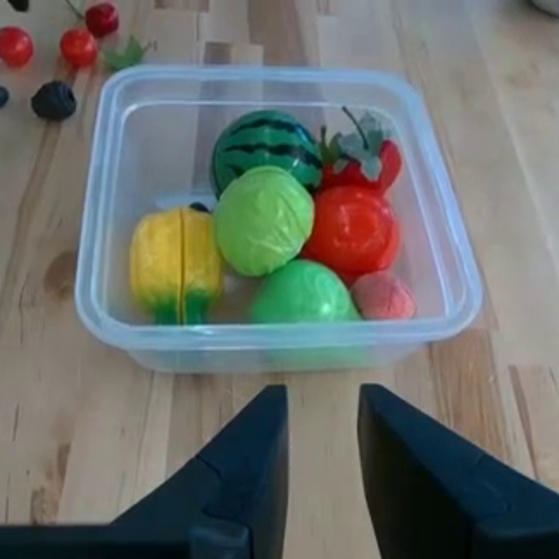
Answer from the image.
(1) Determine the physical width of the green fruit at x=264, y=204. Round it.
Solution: 5 cm.
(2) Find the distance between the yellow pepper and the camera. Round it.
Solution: 27 cm.
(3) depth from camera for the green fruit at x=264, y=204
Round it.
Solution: 26 cm.
